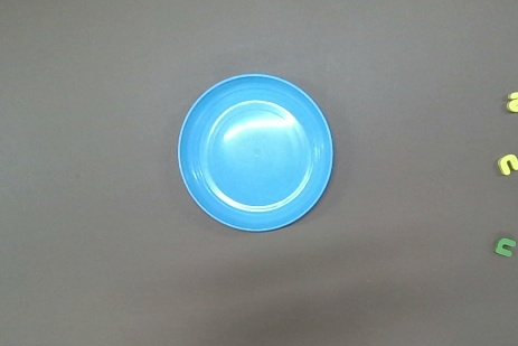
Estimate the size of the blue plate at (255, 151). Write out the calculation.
True size ≈ 19.8 cm
Edges: (200, 97), (311, 207)
Size in pixels = √((311 − 200)² + (207 − 97)²) = 156 px
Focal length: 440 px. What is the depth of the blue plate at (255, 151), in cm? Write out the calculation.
Distance from the camera = focal length × true size / size in pixels = 440 × 19.8 / 156 = 55.8 cm
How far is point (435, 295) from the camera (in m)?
0.606
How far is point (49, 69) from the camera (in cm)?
55.5
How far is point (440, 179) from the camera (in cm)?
58.0
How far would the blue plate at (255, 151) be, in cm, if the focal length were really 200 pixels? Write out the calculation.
Distance from the camera = focal length × true size / size in pixels = 200 × 19.8 / 156 = 25.4 cm
